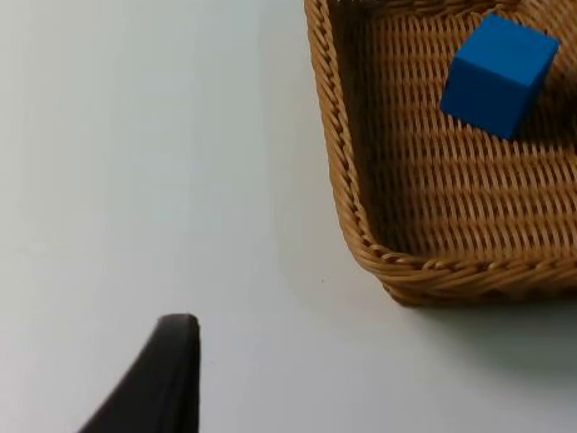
**Tell me the width of the blue cube located at (x=497, y=74) in the real world. Give it in cm.**
5.4cm

**How far is the blue cube located at (x=497, y=74) from where the picture was taken? Give it in cm.**
47.3cm

**What is the depth value of the basket located at (x=332, y=147)? Give it in cm.**
43.9cm

